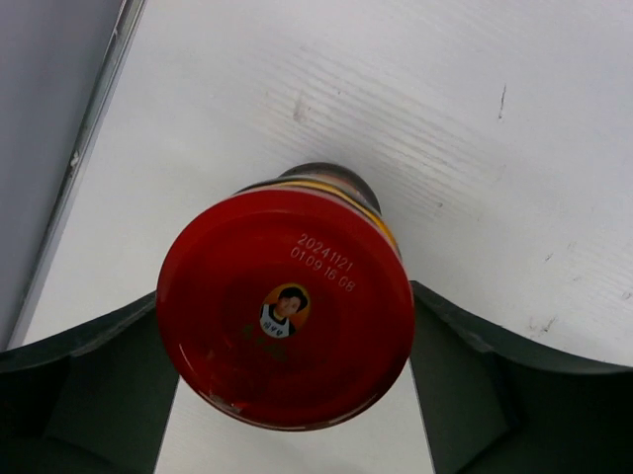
Question: Check the distance from my fingertips to the upright red-lidded jar at (288, 297).
Answer: The gap is 4.8 cm.

